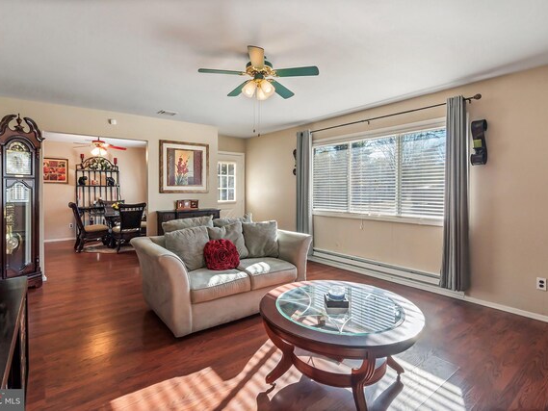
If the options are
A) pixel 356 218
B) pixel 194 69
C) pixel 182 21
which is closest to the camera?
pixel 182 21

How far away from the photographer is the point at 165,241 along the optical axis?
299 centimetres

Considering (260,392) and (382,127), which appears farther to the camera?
(382,127)

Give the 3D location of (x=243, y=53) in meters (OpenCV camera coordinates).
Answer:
(-0.29, -1.40, 2.72)

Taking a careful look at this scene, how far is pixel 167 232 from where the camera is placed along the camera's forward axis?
10.1 feet

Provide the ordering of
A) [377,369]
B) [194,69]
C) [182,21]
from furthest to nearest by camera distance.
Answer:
1. [194,69]
2. [182,21]
3. [377,369]

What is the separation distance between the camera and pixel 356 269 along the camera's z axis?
15.4 ft

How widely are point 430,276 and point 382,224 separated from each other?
3.10 feet

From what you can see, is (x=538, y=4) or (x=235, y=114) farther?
(x=235, y=114)

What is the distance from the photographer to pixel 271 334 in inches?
76.3

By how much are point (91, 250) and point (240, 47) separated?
5355 millimetres

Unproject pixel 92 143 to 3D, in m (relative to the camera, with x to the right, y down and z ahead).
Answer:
(-3.79, -1.29, 6.07)

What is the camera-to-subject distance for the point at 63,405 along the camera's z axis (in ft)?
5.56

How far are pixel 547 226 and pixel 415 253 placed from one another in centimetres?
137

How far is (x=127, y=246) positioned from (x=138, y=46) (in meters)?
4.87

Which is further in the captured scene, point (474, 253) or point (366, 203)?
point (366, 203)

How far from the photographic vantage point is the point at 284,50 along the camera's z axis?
2.66 meters

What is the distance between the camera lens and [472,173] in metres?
3.46

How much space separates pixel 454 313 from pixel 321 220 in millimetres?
2580

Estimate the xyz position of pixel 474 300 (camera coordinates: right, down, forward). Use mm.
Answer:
(2291, 1093, 3461)

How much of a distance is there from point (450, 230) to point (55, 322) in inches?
168

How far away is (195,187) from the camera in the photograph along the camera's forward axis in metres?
5.69

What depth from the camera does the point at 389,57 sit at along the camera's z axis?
2818mm
